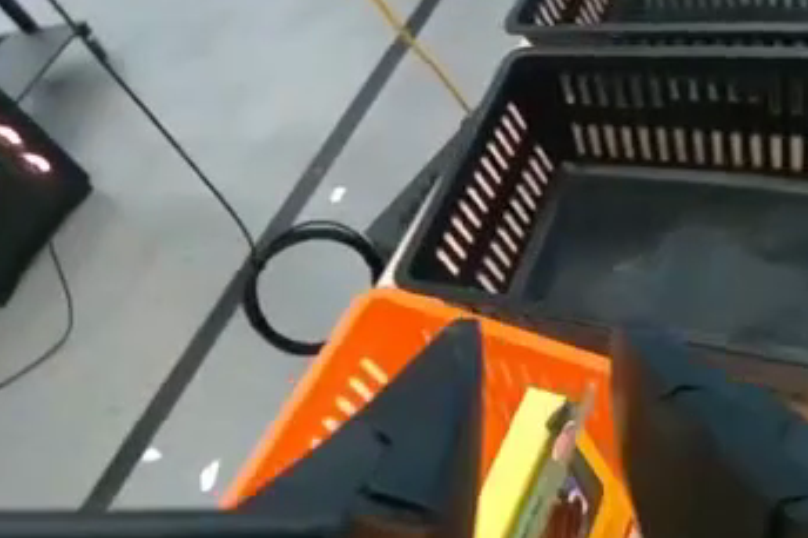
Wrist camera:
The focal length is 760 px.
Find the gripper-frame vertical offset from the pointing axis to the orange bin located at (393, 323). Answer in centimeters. down: 5.6
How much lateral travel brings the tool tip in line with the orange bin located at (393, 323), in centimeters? left: 3.4
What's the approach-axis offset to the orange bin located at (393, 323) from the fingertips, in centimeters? 11.2
